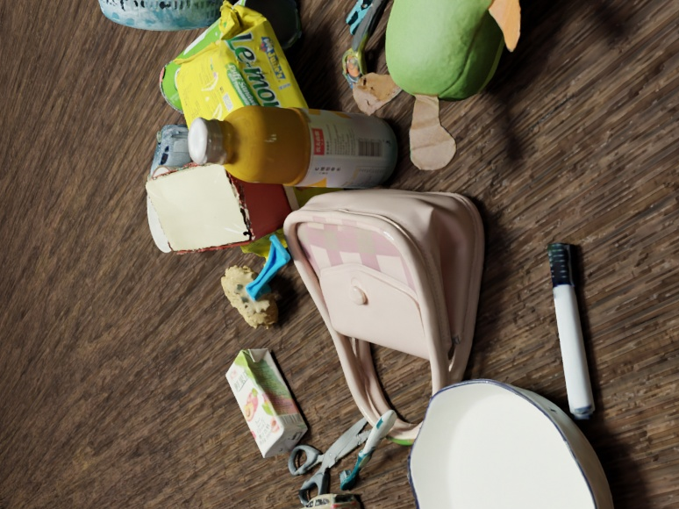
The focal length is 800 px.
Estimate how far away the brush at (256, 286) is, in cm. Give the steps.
Opposite edges: (231, 305), (290, 256)
True size parallel to the image plane: about 8.2 cm
Size in pixels = sqrt((290 - 231)^2 + (305 - 256)^2) = 77 px
Distance from the camera = focal length * true size / size in pixels = 800 * 8.2 / 77 = 85.2 cm
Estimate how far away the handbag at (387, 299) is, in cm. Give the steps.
Opposite edges: (395, 189), (395, 443)
True size parallel to the image plane: about 22.9 cm
Size in pixels = 443 - 189 = 254 px
Distance from the camera = focal length * true size / size in pixels = 800 * 22.9 / 254 = 72.1 cm
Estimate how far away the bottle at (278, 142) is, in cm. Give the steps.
Opposite edges: (187, 141), (396, 153)
True size parallel to the image plane: about 18.4 cm
Size in pixels = sqrt((396 - 187)^2 + (153 - 141)^2) = 209 px
Distance from the camera = focal length * true size / size in pixels = 800 * 18.4 / 209 = 70.4 cm
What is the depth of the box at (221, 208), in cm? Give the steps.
Opposite edges: (148, 214), (296, 198)
True size parallel to the image plane: about 14.6 cm
Size in pixels = sqrt((296 - 148)^2 + (214 - 198)^2) = 149 px
Distance from the camera = focal length * true size / size in pixels = 800 * 14.6 / 149 = 78.4 cm
